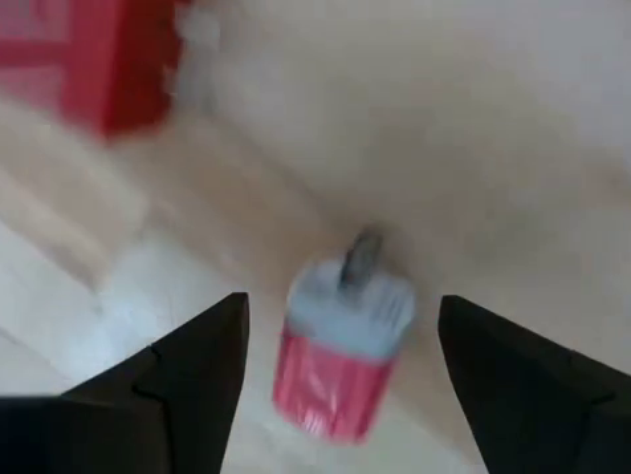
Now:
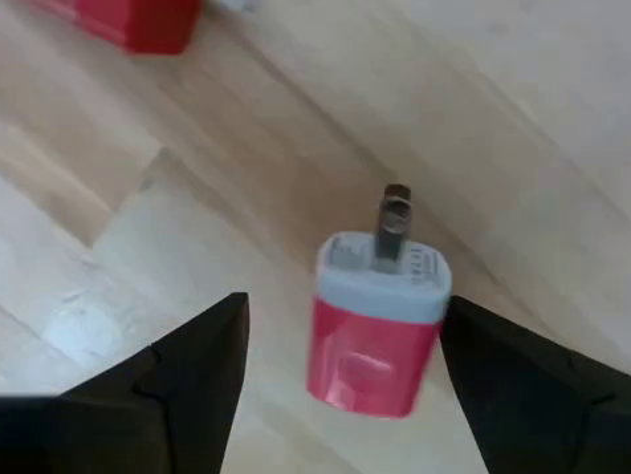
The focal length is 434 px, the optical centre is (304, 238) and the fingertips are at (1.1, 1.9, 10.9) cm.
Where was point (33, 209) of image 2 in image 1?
[42, 258]
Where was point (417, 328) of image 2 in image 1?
[375, 357]
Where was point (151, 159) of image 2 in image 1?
[142, 215]
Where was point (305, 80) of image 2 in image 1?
[272, 149]
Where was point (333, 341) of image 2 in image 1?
[300, 365]
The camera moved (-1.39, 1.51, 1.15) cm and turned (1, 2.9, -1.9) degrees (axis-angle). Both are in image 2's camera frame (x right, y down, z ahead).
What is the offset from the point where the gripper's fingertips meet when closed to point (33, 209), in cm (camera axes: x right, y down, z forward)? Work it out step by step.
Match in image 1: (42, 258)
Lens distortion: small
With the camera's turn undone = (42, 258) rotated by (-1, -2.9, 1.9) degrees = (10, 257)
Disparity in y = 257 − 209 = 48 px
Pixels from centre = 257 − 238 = 19 px
Depth = (focal length × move down − pixels from centre × move ahead) ÷ disparity = (434 × 1.51 − 19 × 1.15) ÷ 48 = (655.34 − 21.85) ÷ 48 = 633.49 ÷ 48 = 13.2 cm
Right of the camera = (x − centre x) × depth ÷ focal length = (33 − 304) × 13.2 ÷ 434 = -8.2 cm
Down from the camera = (y − centre y) × depth ÷ focal length = (209 − 238) × 13.2 ÷ 434 = -0.9 cm
Offset = (right, down, depth) − fingertips = (-8.2, -0.9, 13.2) − (1.1, 1.9, 10.9) = (-9.3, -2.8, 2.3) cm
Between the fingers? no
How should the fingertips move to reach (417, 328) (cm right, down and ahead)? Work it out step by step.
Match in image 1: (375, 357)
Lens distortion: small
With the camera's turn undone = (375, 357) rotated by (-1, -2.9, 1.9) degrees = (349, 366)
Disparity in x = 349 − 417 = -68 px
Pixels from centre = 349 − 304 = 45 px
Depth = (focal length × move right − pixels from centre × move ahead) ÷ disparity = (434 × (-1.39) − 45 × 1.15) ÷ (-68) = (-603.26 − 51.75) ÷ (-68) = -655.01 ÷ (-68) = 9.6 cm
Right of the camera = (x − centre x) × depth ÷ focal length = (417 − 304) × 9.6 ÷ 434 = 2.5 cm
Down from the camera = (y − centre y) × depth ÷ focal length = (328 − 238) × 9.6 ÷ 434 = 2.0 cm
Offset = (right, down, depth) − fingertips = (2.5, 2.0, 9.6) − (1.1, 1.9, 10.9) = (1.4, 0.1, -1.3) cm
Between the fingers? yes
